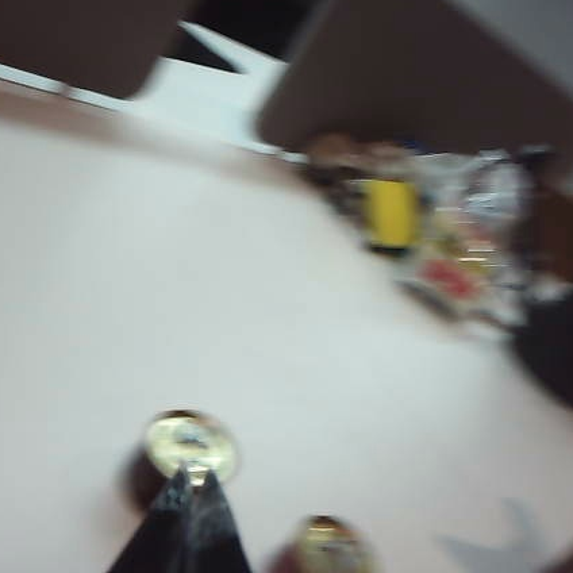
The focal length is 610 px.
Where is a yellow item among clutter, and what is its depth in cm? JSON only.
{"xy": [391, 208], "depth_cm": 93.4}
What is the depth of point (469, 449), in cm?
60.4
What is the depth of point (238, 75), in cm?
139.0
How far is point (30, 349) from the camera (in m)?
0.399
